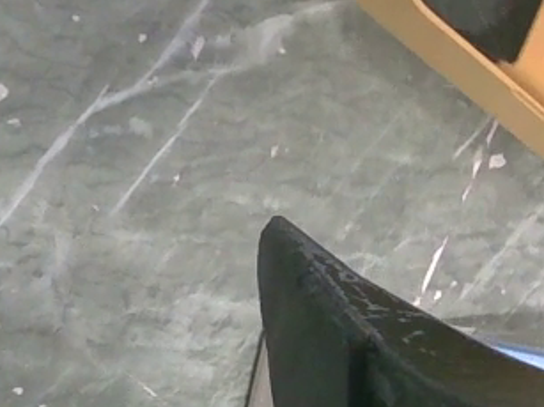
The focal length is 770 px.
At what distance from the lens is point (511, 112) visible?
0.946ft

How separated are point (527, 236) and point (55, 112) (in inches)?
8.55

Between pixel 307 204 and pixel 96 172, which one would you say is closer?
pixel 96 172

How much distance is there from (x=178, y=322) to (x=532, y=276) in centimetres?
16.9

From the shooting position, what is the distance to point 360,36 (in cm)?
28.2

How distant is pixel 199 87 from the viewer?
256 millimetres

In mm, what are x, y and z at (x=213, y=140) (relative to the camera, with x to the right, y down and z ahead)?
(-21, -22, 264)

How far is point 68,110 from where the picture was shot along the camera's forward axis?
23.5 centimetres

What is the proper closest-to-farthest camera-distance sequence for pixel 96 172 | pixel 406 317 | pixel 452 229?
pixel 406 317
pixel 96 172
pixel 452 229

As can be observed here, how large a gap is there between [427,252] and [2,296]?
17.3 cm

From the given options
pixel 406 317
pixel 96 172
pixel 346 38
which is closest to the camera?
pixel 406 317

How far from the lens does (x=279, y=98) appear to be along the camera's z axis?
27.2cm

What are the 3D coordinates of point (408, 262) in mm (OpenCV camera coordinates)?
(53, 23, 325)

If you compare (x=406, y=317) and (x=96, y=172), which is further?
(x=96, y=172)

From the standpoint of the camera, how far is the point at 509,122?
0.985ft

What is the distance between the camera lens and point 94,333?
263 millimetres

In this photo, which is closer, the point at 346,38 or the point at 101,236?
the point at 101,236

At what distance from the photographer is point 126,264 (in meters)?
0.262

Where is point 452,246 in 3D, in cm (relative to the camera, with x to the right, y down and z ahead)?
(7.2, 1.7, 33.4)

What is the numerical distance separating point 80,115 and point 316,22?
91 mm

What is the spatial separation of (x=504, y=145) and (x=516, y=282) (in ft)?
0.211

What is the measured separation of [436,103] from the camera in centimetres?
30.8

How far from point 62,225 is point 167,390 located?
0.257 feet
